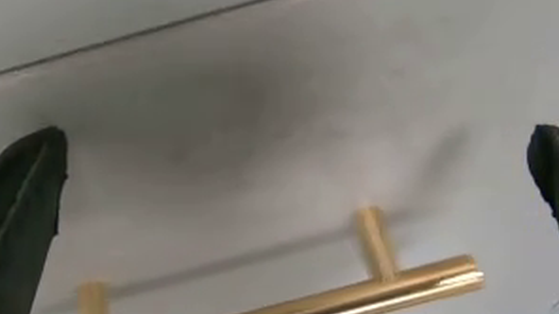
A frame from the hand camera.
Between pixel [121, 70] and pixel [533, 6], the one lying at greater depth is pixel [533, 6].
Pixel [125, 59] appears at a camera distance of 148 mm.
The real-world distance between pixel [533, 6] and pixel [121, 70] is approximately 117 mm.
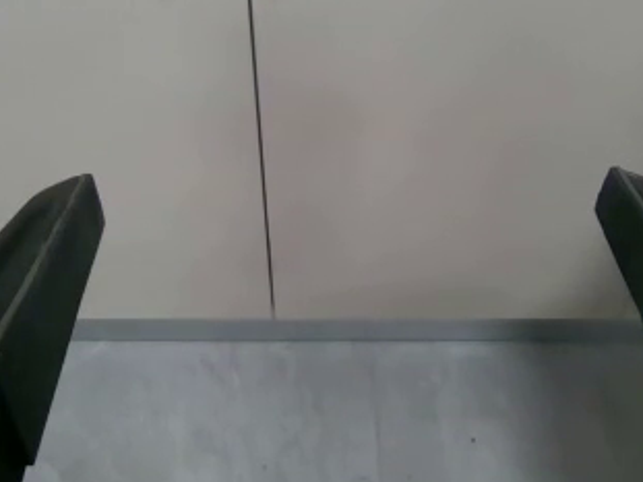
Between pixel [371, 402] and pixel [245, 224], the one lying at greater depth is pixel [371, 402].
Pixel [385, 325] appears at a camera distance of 934 mm.
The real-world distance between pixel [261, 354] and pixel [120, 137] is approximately 415 mm.
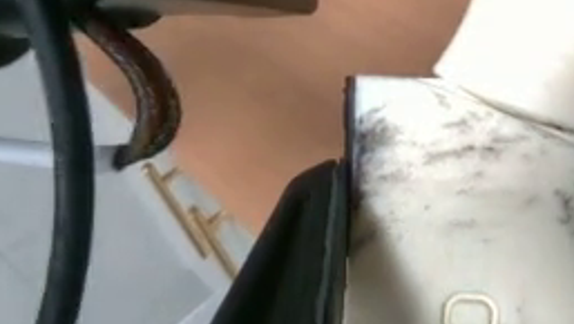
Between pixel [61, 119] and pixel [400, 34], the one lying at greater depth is pixel [400, 34].
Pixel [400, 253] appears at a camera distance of 135 mm.
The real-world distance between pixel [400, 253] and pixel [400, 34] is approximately 582 mm.
